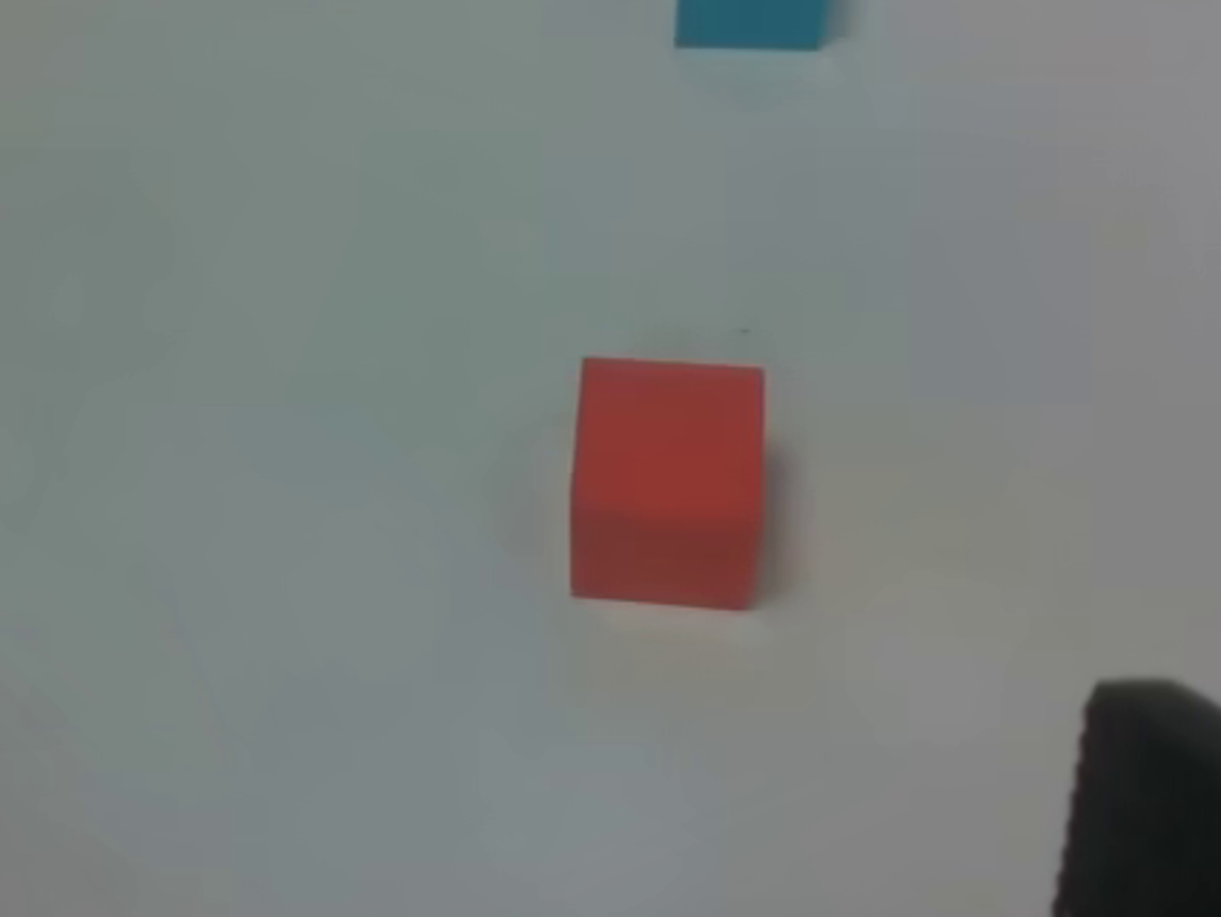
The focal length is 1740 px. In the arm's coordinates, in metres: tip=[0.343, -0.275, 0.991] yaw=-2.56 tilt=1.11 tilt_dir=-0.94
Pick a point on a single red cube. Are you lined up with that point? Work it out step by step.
Single red cube: at (666, 485)
Going straight down, the gripper lands: below the picture
Gap right in the picture ≈ 0.051 m
Gap up in the picture ≈ 0.164 m
Picture right, in the arm's axes = (cos(yaw), sin(yaw)) = (cos(-2.56), sin(-2.56)) = (-0.836, -0.549)
Picture up, in the arm's axes = (-sin(yaw), cos(yaw)) = (0.549, -0.836)
Move = gap right × picture right + gap up × picture up = 0.051 × (-0.836, -0.549) + 0.164 × (0.549, -0.836) = (0.047, -0.165) m
Target = tip + move = (0.343, -0.275) + (0.047, -0.165) = (0.390, -0.440) m
Distance to move = √(0.047² + (-0.165)²) = 0.172 m
Lined up (within 0.02 m)? 0.172 ≥ 0.02, so no
